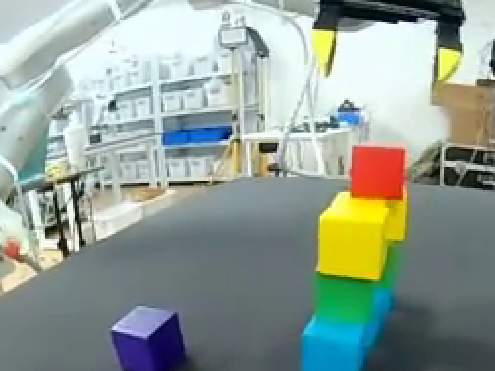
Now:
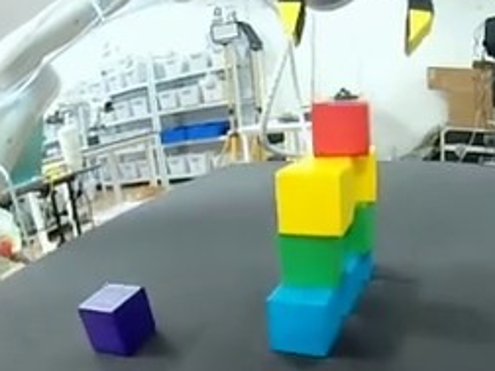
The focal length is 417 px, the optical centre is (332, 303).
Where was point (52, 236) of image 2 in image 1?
[49, 232]
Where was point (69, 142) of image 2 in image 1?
[74, 140]
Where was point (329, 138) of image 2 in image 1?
[365, 180]
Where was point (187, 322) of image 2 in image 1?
[217, 348]
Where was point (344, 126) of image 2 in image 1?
[381, 170]
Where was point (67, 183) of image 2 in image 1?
[70, 182]
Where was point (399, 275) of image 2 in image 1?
[417, 308]
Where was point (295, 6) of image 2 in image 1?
[328, 36]
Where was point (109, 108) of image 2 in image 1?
[112, 107]
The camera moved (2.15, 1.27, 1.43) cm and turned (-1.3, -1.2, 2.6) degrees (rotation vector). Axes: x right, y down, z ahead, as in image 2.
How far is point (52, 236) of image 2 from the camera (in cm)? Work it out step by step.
In image 1: (49, 232)
Lens distortion: too large to triangulate
Estimated depth: about 302.7 cm
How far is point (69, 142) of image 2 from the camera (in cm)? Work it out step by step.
In image 1: (74, 140)
Lens distortion: too large to triangulate
Estimated depth: about 124.3 cm
